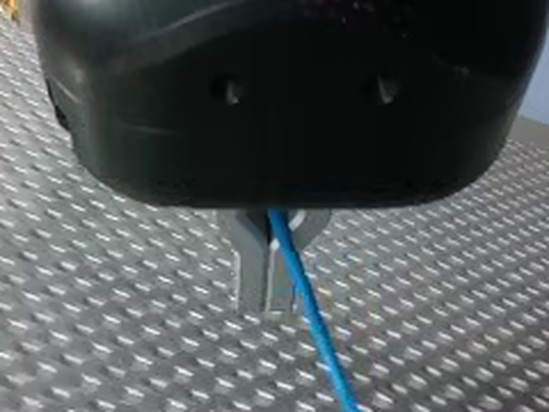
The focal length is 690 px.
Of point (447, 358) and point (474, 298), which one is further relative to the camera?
point (474, 298)

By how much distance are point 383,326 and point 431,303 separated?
46 mm

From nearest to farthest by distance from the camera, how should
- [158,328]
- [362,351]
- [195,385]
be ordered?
[195,385], [158,328], [362,351]

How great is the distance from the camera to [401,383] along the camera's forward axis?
0.36 metres

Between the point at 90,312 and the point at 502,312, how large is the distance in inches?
9.95

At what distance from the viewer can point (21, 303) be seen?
1.088ft

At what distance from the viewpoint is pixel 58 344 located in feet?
1.05

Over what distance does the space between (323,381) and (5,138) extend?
9.88 inches

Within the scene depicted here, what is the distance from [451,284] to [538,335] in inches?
2.25

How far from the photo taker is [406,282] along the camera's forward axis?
436 millimetres

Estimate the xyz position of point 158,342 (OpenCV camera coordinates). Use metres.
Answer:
(-0.057, 0.067, 0.336)

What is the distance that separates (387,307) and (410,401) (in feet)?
0.23

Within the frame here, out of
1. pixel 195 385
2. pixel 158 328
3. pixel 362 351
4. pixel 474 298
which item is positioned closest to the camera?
pixel 195 385

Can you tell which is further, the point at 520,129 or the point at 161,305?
the point at 520,129

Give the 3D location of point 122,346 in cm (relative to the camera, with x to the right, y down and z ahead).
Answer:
(-7.3, 6.8, 32.6)

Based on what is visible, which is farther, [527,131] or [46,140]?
[527,131]

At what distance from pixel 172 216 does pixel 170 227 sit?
0.043 feet

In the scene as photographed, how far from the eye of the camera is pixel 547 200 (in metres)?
0.58

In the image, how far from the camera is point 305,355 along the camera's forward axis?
1.181 feet

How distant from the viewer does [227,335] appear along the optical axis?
354 millimetres

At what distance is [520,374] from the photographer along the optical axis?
0.40 metres

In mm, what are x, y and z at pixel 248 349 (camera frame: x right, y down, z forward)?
(-13, 74, 354)

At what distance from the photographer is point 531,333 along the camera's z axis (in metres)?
0.43
